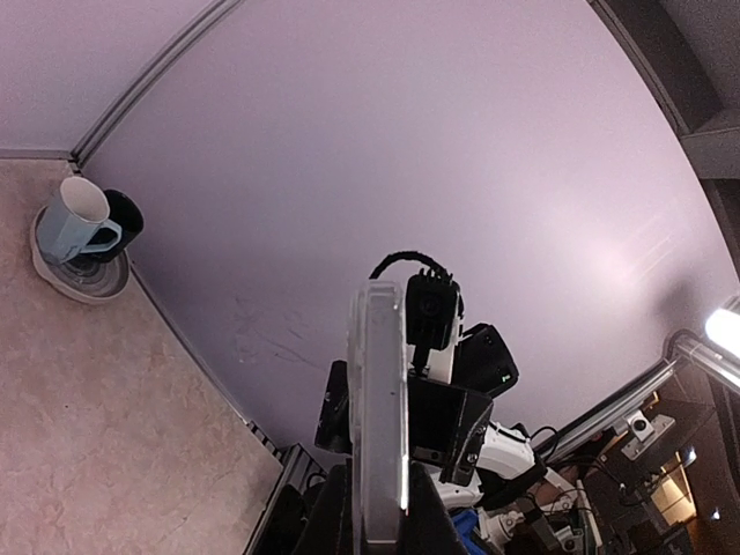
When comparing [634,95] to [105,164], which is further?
[105,164]

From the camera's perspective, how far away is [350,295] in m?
0.679

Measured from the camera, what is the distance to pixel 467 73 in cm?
58.9

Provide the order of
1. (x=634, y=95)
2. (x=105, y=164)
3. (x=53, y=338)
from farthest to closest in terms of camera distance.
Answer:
(x=105, y=164)
(x=634, y=95)
(x=53, y=338)

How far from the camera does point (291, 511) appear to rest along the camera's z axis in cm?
57.0

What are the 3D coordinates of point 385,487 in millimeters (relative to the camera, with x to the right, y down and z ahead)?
(3, 40, 71)

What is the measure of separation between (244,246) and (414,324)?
0.481 meters

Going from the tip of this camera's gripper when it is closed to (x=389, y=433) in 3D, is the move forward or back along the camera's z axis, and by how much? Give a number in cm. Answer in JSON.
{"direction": "back", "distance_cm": 1.9}

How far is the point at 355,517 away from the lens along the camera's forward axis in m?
0.068

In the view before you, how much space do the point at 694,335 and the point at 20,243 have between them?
1.113m

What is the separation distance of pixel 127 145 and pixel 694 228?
1.089 m

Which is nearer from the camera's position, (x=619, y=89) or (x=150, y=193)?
(x=619, y=89)

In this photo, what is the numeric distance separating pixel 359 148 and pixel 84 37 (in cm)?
47.7

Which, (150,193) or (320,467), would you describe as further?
(320,467)

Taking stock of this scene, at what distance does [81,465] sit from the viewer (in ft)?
1.129

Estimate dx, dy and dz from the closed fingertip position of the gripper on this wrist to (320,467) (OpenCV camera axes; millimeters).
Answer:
(-103, 330, 665)

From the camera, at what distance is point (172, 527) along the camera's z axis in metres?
0.398

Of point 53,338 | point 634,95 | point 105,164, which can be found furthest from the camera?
point 105,164

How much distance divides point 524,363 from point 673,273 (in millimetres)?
339

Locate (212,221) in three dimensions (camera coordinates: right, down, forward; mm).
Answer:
(-279, -100, 675)

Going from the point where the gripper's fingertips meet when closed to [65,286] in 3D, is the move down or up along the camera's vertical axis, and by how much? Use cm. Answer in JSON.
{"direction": "up", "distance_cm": 4.0}

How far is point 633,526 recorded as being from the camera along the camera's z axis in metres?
2.529

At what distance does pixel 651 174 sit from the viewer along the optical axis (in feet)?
1.931

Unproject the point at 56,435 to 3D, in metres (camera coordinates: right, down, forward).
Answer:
(-0.352, 0.175, 0.337)

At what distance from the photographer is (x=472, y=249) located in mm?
646

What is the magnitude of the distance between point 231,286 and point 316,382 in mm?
228

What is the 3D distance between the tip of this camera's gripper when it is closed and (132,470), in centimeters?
46.7
